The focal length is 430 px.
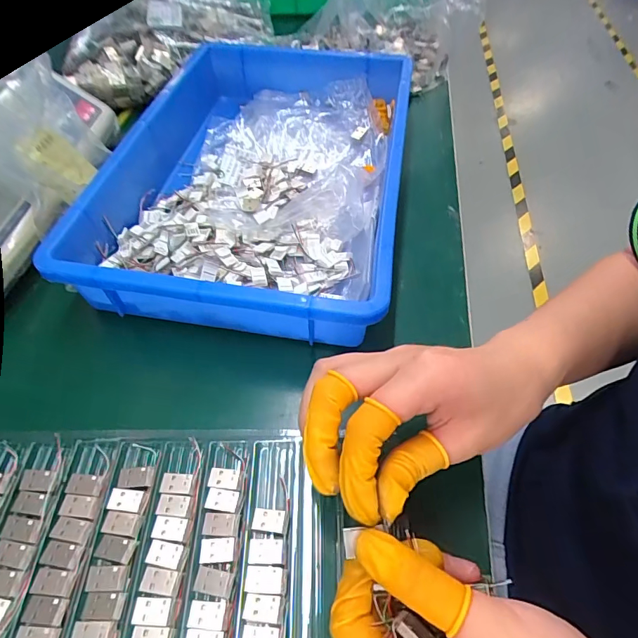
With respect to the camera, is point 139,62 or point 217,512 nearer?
point 217,512

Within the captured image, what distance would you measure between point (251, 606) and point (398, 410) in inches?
5.15

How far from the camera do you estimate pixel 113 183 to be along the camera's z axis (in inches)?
14.57

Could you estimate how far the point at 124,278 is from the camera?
28.1 cm

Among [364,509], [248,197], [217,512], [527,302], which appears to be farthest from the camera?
[527,302]

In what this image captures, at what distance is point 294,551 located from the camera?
0.24 m

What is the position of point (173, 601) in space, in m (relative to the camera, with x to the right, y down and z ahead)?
(-0.076, 0.147, 0.223)

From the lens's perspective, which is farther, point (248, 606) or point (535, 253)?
point (535, 253)

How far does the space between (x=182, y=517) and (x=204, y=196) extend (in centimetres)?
28.2

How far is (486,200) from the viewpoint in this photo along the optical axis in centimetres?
165.9

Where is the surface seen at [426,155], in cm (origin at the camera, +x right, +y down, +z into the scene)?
(12.1, -18.3, 48.1)

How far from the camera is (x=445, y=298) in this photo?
352mm

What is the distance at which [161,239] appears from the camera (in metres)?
0.36

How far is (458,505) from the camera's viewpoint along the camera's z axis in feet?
0.87

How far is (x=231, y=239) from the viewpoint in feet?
1.18

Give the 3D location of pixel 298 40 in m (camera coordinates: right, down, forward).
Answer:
(-0.027, -0.382, 0.588)

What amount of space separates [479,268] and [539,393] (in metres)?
1.55

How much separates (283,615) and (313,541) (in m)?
0.04

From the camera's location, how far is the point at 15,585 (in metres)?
0.23

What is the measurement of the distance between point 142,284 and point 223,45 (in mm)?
374

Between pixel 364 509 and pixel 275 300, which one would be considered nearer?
pixel 364 509

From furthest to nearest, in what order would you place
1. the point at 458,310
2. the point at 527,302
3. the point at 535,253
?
the point at 527,302 → the point at 535,253 → the point at 458,310

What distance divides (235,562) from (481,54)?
8.442 ft
